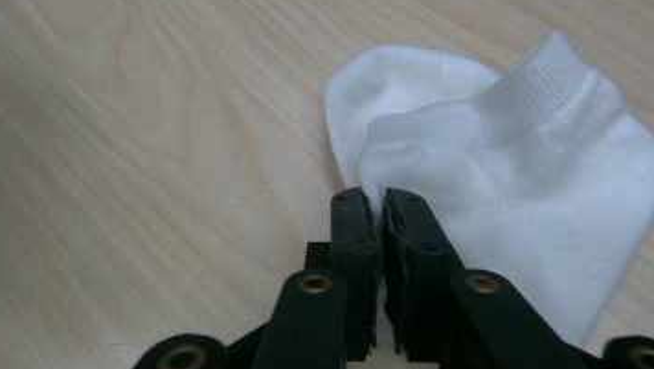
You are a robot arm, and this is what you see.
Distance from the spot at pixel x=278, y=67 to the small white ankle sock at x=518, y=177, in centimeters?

Roughly 9.2 cm.

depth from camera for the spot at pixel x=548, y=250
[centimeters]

Roughly 8.8 cm.

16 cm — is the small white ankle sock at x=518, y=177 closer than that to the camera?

Yes.

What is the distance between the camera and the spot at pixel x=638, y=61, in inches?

Roughly 5.8 in.

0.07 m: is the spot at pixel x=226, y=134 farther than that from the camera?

Yes.

